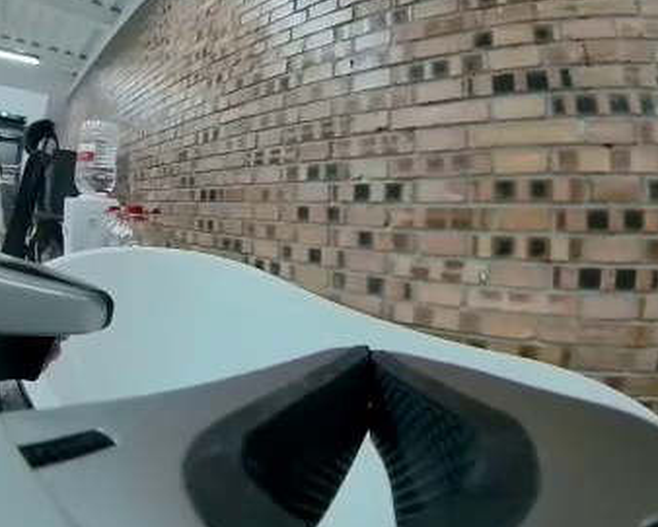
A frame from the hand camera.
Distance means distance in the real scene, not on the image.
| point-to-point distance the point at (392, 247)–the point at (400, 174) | 7.0 in |
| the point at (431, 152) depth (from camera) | 23.5 in |
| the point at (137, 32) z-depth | 63.7 in |
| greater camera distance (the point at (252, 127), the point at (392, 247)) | the point at (252, 127) |
